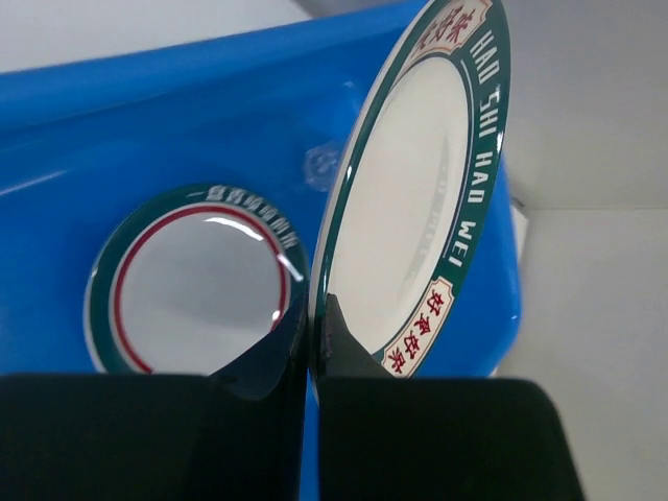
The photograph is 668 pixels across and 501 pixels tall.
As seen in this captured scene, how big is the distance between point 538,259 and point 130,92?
799mm

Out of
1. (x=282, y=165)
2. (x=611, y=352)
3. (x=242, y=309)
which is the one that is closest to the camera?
(x=242, y=309)

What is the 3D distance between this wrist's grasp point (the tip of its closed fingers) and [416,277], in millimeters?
114

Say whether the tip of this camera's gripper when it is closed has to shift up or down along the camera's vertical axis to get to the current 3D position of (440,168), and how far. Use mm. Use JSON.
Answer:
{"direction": "up", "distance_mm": 65}

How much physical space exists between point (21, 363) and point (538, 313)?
78.9 centimetres

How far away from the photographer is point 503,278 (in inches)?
18.42

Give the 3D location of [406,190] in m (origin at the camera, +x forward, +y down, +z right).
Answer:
(0.209, -0.033, 0.037)

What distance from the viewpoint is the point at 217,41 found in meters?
0.217

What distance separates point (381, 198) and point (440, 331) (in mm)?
117

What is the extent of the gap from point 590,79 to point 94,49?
0.474m

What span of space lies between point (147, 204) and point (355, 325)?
210 millimetres

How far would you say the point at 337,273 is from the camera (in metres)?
0.177

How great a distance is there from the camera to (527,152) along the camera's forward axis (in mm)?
626

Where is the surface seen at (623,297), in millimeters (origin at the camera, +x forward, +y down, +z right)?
(690, 74, 493)

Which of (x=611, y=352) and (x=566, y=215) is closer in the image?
(x=611, y=352)

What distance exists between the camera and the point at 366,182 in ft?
0.581

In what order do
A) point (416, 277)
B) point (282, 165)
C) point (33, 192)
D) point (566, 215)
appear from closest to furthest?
point (416, 277)
point (33, 192)
point (282, 165)
point (566, 215)

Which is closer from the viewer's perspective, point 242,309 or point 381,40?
point 381,40

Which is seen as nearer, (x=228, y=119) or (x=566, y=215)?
(x=228, y=119)

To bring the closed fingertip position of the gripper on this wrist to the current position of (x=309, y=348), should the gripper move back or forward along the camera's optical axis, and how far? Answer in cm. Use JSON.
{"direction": "back", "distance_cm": 5.6}

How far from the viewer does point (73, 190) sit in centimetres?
29.2

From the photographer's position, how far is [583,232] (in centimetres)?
76.2

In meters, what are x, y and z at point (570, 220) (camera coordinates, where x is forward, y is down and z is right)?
(0.785, -0.065, 0.457)

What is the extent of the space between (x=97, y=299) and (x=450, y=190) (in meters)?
0.259

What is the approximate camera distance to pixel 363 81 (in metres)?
0.452

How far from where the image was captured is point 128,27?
0.313m

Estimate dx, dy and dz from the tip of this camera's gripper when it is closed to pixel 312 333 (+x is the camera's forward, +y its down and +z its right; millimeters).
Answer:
(-41, 4, 0)
